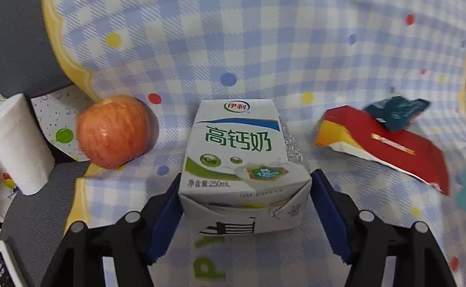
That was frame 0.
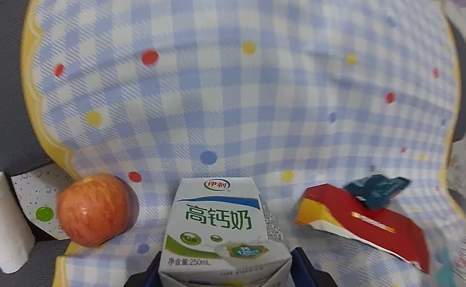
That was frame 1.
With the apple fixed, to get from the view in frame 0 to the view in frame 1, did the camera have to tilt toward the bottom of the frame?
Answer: no
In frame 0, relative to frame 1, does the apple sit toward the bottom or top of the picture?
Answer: top
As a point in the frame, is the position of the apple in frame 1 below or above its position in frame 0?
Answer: below
